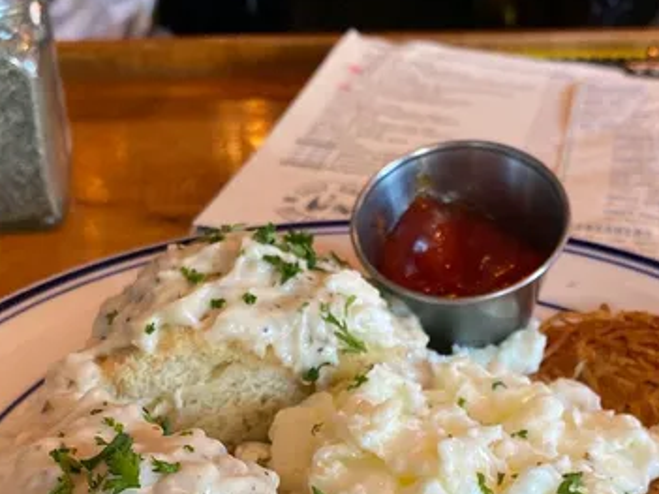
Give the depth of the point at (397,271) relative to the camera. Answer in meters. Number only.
0.487
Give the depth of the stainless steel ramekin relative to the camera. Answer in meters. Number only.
0.516
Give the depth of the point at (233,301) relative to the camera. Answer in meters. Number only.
0.438
